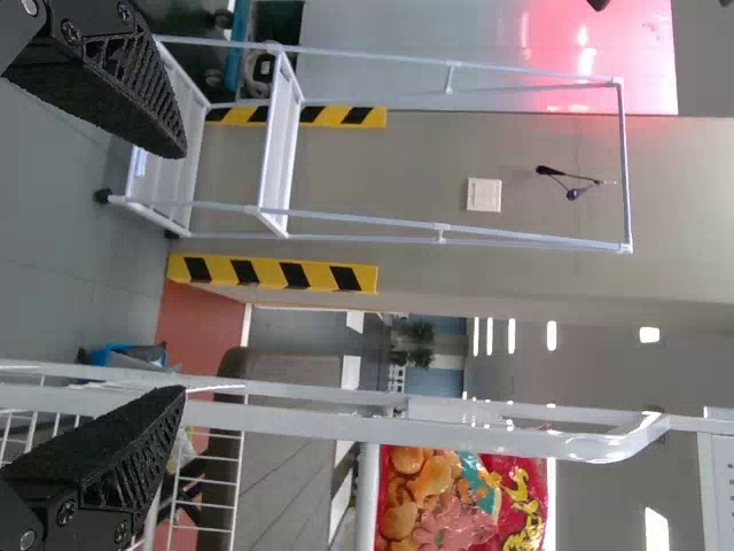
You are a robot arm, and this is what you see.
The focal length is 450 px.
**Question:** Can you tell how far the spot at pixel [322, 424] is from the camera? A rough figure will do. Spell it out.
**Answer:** Two hundred eighty-three millimetres

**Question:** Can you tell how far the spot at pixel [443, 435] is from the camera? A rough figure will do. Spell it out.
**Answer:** Two hundred seventy-four millimetres

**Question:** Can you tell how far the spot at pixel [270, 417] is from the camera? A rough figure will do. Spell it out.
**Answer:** Two hundred eighty-two millimetres

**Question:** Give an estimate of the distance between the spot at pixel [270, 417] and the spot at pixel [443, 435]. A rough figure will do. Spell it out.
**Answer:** One hundred eight millimetres

